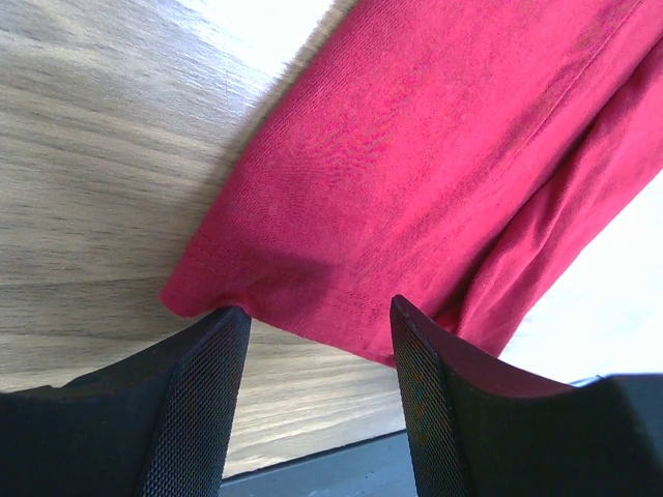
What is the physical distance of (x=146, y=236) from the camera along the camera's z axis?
4.55 inches

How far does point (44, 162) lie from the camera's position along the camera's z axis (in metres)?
0.092

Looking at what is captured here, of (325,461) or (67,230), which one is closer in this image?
(67,230)

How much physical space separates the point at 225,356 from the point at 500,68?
14.3cm

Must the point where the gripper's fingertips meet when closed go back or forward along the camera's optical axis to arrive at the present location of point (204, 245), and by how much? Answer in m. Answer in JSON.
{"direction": "back", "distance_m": 0.023}

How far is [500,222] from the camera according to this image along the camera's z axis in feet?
0.689

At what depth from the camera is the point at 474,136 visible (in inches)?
6.48

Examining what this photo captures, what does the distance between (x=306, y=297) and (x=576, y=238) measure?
0.194 metres

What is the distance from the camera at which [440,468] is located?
0.079 m

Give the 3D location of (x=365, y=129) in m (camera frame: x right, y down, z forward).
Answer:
(0.010, -0.041, 0.134)

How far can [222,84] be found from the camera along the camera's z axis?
0.343 ft

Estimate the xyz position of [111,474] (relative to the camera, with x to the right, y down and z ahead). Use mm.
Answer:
(-35, 35, 63)

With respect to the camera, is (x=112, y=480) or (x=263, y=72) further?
(x=263, y=72)

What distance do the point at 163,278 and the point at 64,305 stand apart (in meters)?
0.027

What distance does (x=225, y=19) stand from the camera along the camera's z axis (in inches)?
3.81

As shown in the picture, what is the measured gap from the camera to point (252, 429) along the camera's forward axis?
7.89 inches

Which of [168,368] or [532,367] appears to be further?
[532,367]

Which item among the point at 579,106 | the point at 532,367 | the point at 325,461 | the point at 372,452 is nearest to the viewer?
the point at 579,106

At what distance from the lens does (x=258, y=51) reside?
10.5cm

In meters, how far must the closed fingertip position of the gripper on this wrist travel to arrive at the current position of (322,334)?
0.036

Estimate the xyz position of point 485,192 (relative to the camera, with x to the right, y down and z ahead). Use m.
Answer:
(0.070, -0.028, 0.187)

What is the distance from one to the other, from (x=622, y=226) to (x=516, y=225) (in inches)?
7.60

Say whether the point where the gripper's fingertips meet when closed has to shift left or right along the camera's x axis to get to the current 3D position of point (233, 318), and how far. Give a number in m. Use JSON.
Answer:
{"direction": "left", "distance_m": 0.025}

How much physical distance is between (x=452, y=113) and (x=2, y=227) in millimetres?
143

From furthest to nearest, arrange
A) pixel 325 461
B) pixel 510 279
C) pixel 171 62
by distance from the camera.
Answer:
pixel 325 461 → pixel 510 279 → pixel 171 62

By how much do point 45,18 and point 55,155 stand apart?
0.093ft

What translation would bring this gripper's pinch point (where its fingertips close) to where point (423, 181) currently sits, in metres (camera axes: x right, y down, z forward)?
(0.042, -0.047, 0.013)
